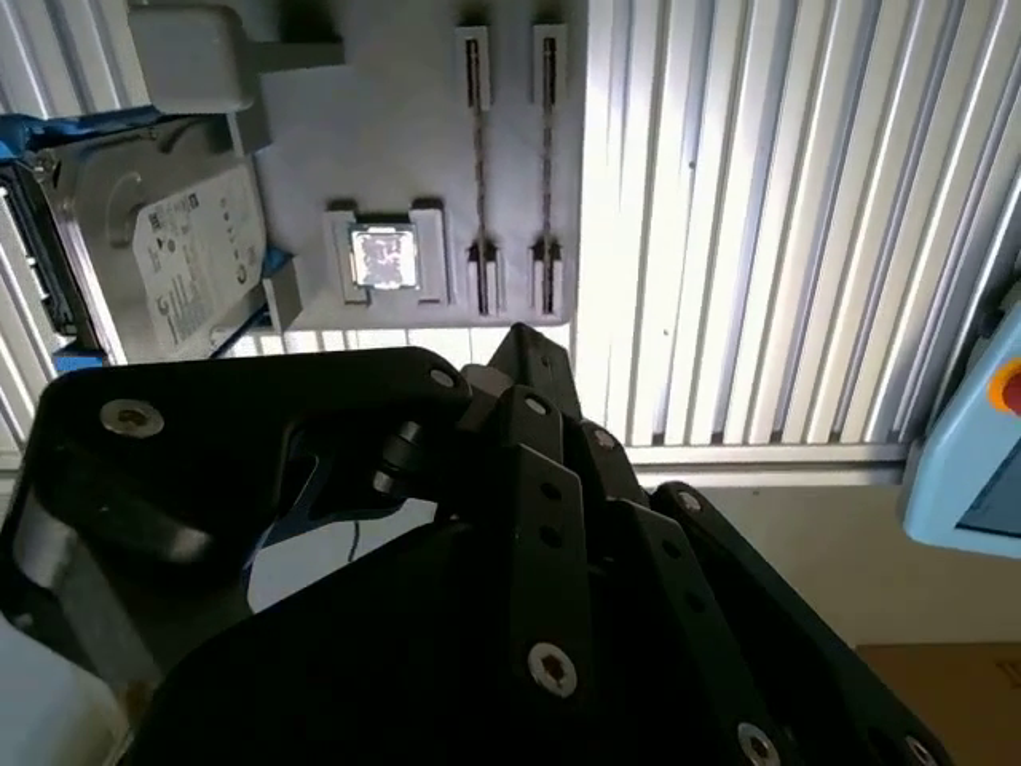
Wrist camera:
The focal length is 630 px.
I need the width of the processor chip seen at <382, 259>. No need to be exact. About 4 cm, judging by the image.
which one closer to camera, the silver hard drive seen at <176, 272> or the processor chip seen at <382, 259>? It looks like the silver hard drive is nearer.
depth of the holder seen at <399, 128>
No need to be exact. Estimated at 32 cm.
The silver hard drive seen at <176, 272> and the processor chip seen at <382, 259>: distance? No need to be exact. Roughly 11 cm.
